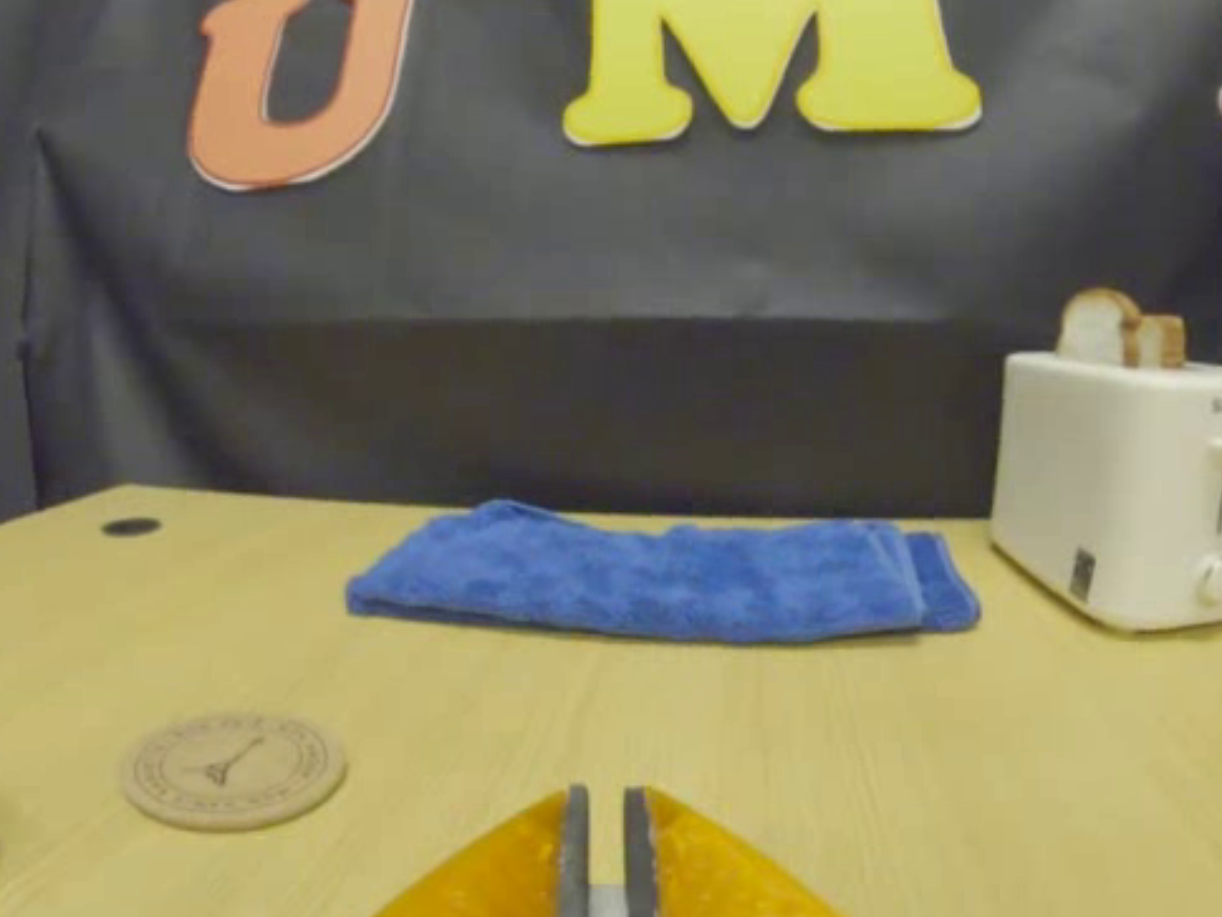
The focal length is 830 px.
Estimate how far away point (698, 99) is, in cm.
63.1
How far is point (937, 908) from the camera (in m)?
0.206
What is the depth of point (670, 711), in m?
0.361
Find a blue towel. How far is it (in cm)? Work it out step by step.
Position in the image: (819, 579)
Endpoints: (381, 559), (971, 591)
Apparent size = sqrt((971 - 381)**2 + (591 - 559)**2) = 591 px
Physical size ~ 37.6 cm
Distance from the camera = focal length * physical size / apparent size = 830 * 37.6 / 591 = 52.8 cm
